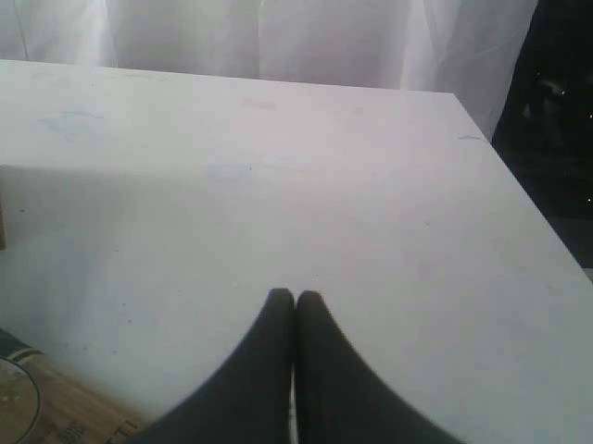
1. Identify whichever of pixel (325, 22) and pixel (346, 213) lies farther from the camera.
Pixel (325, 22)
2. Estimate the distance that separates pixel (521, 429) and pixel (591, 154).
207.2 centimetres
3. Find which of pixel (591, 154) and pixel (521, 429) lies farther from the camera.
Pixel (591, 154)
